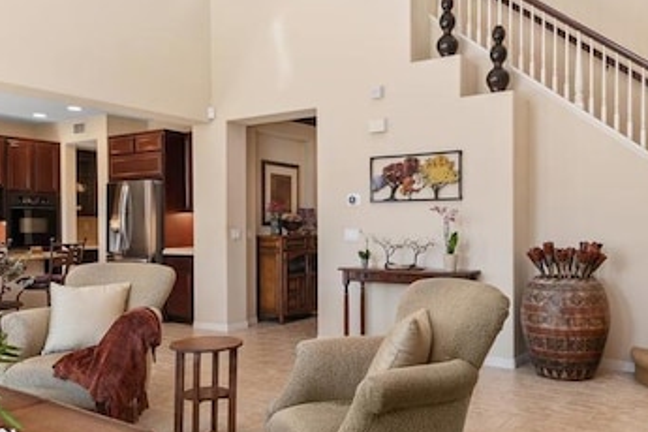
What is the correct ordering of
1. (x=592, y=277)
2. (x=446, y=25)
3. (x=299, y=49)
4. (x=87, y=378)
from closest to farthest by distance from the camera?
1. (x=87, y=378)
2. (x=592, y=277)
3. (x=446, y=25)
4. (x=299, y=49)

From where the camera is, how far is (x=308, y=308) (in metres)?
7.66

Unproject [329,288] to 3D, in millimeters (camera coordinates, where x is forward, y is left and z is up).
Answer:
(6166, -83, -734)

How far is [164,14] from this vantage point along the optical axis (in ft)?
21.7

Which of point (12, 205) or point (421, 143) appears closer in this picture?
point (421, 143)

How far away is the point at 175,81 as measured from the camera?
6727mm

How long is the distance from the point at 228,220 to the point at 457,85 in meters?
3.08

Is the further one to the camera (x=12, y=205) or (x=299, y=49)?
(x=12, y=205)

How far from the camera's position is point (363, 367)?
9.02 ft

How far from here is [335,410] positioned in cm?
256

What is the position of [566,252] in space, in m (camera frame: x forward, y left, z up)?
(4.38, -1.86, -0.28)

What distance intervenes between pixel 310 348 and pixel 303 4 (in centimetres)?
464

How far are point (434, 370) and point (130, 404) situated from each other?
6.89 feet

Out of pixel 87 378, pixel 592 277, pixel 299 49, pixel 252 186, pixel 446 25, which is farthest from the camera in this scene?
pixel 252 186

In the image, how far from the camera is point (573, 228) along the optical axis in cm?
484

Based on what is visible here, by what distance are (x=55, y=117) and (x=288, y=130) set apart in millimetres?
3023

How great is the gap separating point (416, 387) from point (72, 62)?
4.97m

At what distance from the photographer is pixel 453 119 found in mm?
5250

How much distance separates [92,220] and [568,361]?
25.6ft

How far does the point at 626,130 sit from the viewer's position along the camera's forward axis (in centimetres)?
515

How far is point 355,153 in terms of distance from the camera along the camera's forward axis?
5943mm

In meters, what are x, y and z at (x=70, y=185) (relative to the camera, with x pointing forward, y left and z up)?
(9.35, 3.70, 0.47)

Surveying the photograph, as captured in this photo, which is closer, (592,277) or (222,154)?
(592,277)
